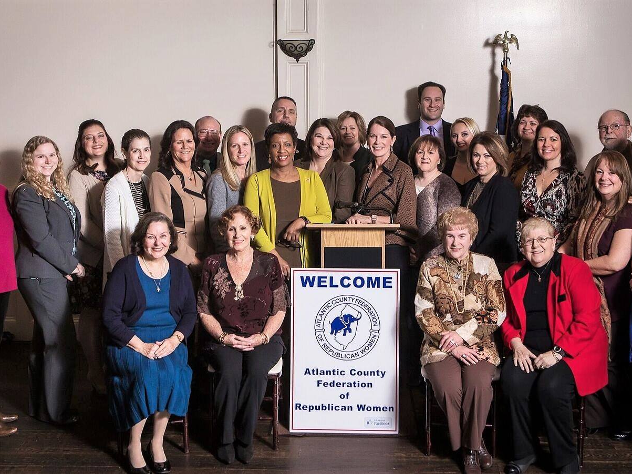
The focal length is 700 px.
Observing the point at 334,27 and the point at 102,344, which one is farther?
the point at 334,27

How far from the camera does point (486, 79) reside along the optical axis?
5.49m

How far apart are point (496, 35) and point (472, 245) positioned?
91.2 inches

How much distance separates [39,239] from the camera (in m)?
3.66

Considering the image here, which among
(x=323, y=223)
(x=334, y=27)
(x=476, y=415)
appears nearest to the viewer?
(x=476, y=415)

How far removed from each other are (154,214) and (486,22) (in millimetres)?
3331

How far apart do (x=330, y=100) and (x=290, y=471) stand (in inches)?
124

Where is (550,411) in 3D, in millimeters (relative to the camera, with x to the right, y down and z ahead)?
(1087, 811, 3210)

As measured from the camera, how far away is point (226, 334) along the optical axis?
3.49 metres

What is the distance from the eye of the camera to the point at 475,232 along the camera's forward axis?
3.43 metres

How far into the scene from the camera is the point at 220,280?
355cm

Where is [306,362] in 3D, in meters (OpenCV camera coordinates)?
(-0.05, 0.66, 3.66)

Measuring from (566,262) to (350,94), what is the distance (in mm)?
2701

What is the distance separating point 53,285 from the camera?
3.79 meters

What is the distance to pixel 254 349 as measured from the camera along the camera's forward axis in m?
3.49

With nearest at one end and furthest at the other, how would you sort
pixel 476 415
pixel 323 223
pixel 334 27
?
1. pixel 476 415
2. pixel 323 223
3. pixel 334 27

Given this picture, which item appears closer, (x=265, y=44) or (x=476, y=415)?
(x=476, y=415)

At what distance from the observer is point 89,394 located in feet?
14.4

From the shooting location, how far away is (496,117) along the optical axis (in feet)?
18.1

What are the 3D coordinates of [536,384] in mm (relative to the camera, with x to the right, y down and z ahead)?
(1040, 695, 3262)

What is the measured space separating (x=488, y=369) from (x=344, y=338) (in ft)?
2.45

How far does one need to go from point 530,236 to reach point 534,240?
0.02 meters

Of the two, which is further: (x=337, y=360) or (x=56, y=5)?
(x=56, y=5)
